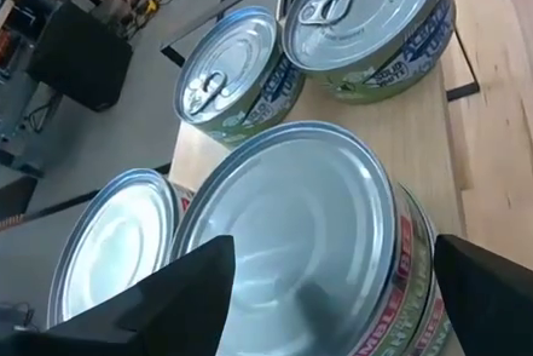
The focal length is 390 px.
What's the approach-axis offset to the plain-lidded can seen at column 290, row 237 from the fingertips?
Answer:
roughly 0.8 centimetres
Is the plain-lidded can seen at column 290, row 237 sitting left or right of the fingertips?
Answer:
left
